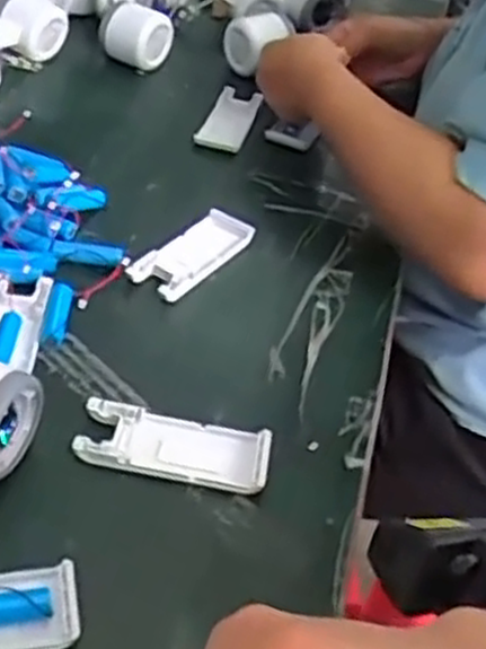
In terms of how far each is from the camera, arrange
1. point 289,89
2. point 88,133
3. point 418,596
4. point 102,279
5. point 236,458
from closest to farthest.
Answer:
point 418,596 → point 236,458 → point 102,279 → point 289,89 → point 88,133

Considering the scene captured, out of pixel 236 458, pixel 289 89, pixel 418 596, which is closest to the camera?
pixel 418 596

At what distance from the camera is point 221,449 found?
49.0 cm

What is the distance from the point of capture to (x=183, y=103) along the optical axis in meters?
0.81

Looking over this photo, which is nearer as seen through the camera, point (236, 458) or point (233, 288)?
point (236, 458)

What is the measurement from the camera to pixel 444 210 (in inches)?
22.15

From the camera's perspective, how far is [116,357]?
21.46 inches

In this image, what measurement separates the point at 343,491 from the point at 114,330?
0.18 m

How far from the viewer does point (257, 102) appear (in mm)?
793

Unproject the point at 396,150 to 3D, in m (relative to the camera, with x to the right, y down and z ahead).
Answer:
(0.106, -0.121, 0.598)

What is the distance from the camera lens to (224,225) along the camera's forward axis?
650 mm

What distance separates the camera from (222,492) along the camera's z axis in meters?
0.47

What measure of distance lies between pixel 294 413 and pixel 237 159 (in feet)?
0.95

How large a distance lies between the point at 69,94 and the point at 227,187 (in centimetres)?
23.9

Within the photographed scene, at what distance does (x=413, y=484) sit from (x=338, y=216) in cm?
26.2

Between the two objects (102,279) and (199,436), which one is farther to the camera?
(102,279)

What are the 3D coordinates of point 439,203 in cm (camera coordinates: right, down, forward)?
(12.7, -7.9, 56.6)

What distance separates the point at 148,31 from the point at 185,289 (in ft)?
1.22

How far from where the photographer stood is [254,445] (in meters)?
0.49

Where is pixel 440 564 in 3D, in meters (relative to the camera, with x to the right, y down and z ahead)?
(0.072, 0.087, 0.332)

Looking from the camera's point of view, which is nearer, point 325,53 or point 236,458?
point 236,458

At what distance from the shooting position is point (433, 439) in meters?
0.78

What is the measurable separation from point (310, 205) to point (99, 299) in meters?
0.21
